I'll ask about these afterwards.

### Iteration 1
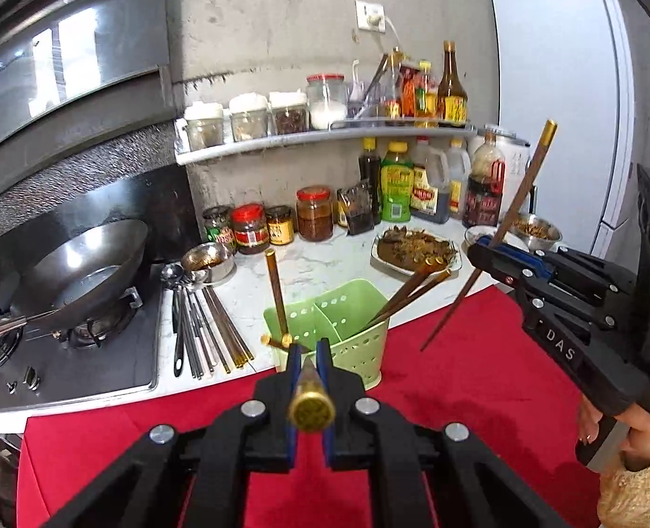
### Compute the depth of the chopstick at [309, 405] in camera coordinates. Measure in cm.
about 7.0 cm

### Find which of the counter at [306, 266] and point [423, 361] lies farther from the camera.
the counter at [306, 266]

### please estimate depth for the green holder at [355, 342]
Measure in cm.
about 31.0 cm


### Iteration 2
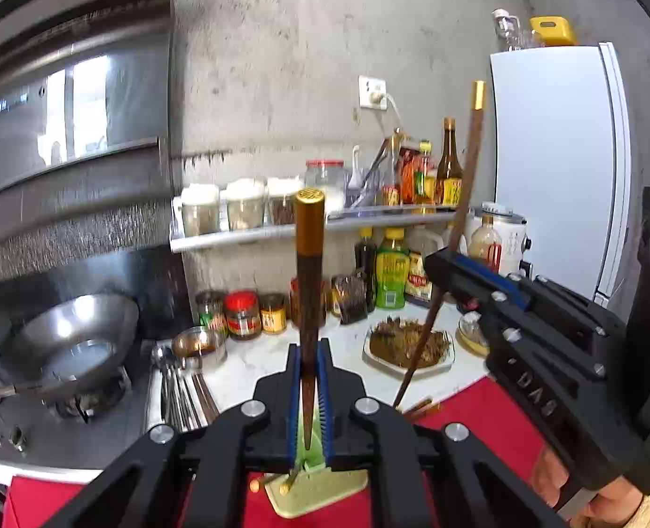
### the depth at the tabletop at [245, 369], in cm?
about 58.8 cm

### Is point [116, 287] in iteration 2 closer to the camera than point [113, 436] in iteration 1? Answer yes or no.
no


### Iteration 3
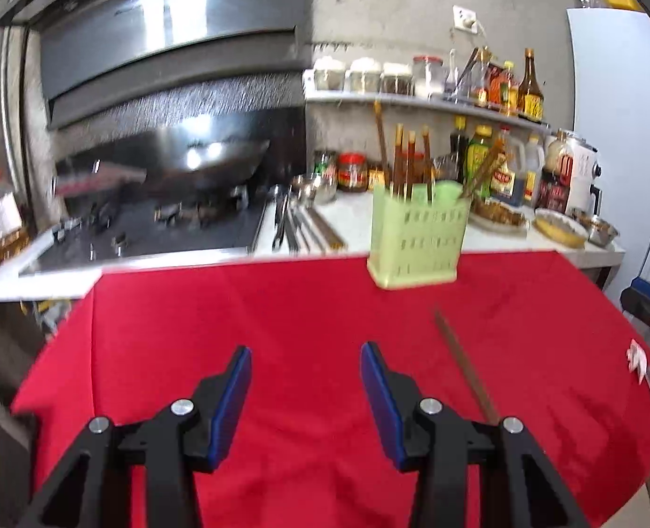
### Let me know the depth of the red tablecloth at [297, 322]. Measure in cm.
about 35.3 cm

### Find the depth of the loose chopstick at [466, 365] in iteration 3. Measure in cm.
about 28.2 cm

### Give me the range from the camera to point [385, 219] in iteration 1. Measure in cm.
about 85.2 cm

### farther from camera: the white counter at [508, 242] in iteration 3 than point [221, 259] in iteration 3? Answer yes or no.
yes

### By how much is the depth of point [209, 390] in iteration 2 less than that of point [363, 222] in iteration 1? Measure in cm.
27.5 cm

